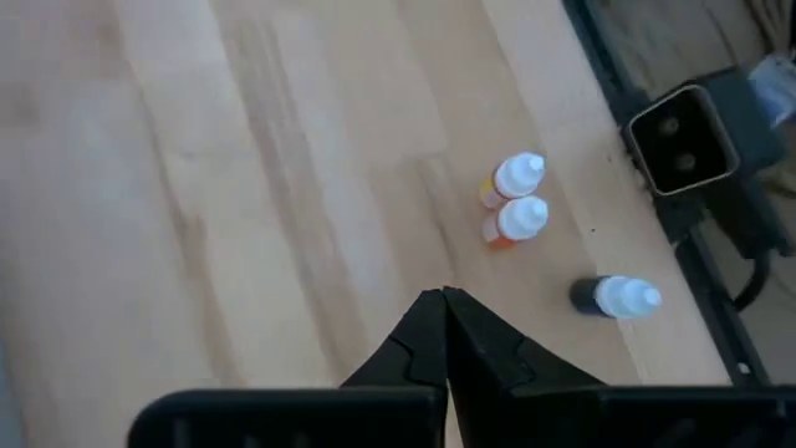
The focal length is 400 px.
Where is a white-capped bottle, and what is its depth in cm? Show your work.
Location: (515, 223)
Edge pixels: (507, 201), (523, 239)
Apparent size = sqrt((523 - 507)^2 + (239 - 201)^2) = 41 px
True size: about 1.7 cm
Depth = focal length * true size / apparent size = 400 * 1.7 / 41 = 16.6 cm
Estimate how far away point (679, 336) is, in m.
0.200
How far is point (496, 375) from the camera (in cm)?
6.3
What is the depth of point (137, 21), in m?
0.202
